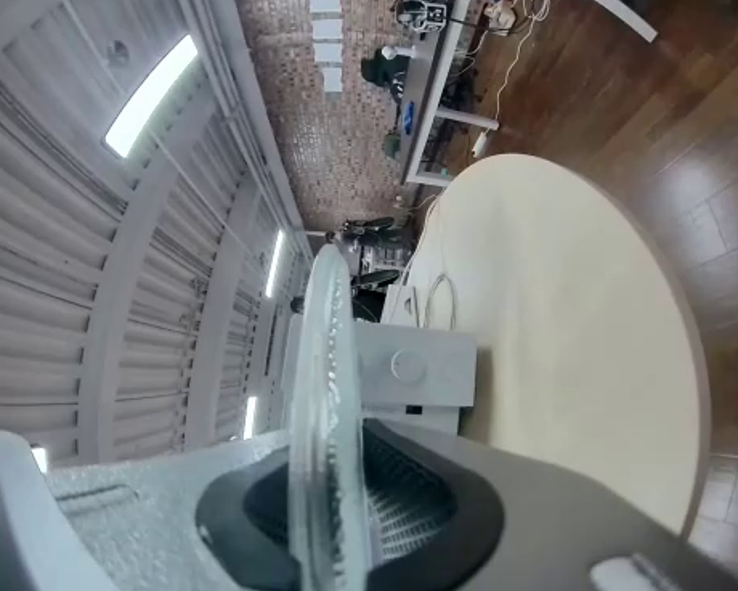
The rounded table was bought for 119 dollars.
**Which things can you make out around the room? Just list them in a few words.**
Table, cables, ceiling lights, brick wall, floor

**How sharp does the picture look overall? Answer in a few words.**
Somewhat soft and blurry

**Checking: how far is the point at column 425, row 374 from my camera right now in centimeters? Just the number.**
27

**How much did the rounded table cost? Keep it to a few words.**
119 dollars

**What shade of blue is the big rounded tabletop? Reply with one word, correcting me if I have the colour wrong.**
Cream

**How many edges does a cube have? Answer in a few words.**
Twelve edges

